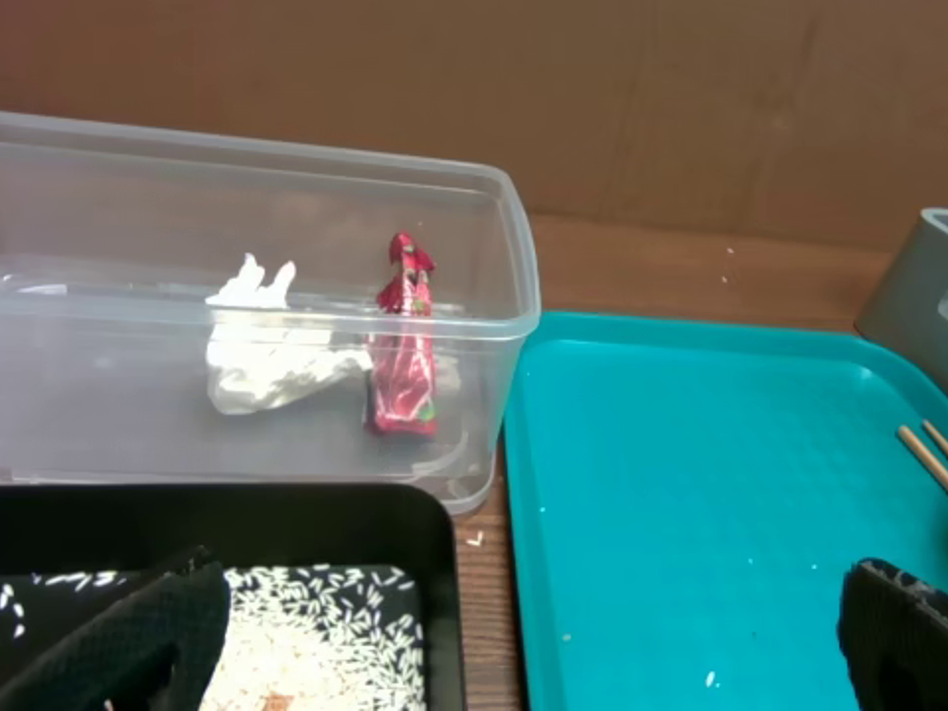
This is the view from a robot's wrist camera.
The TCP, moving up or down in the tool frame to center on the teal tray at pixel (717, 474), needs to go 0.141 m down.
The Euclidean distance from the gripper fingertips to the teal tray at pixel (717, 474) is 0.279 m.
